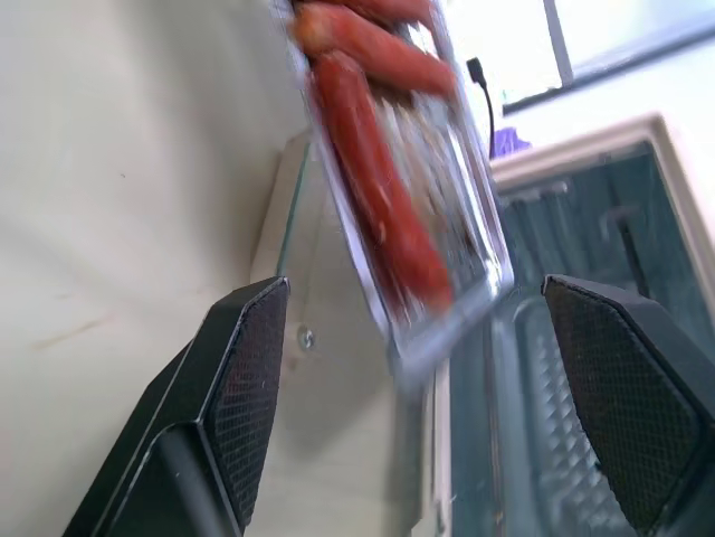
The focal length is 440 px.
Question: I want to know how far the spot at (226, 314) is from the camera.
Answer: 7.6 centimetres.

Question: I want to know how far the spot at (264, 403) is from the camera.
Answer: 8.3 centimetres.

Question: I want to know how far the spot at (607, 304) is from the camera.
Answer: 7.8 centimetres.

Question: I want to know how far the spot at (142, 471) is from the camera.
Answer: 5.4 centimetres.

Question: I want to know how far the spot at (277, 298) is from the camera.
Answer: 9.5 centimetres.

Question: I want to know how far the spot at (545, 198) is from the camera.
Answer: 36.6 centimetres.

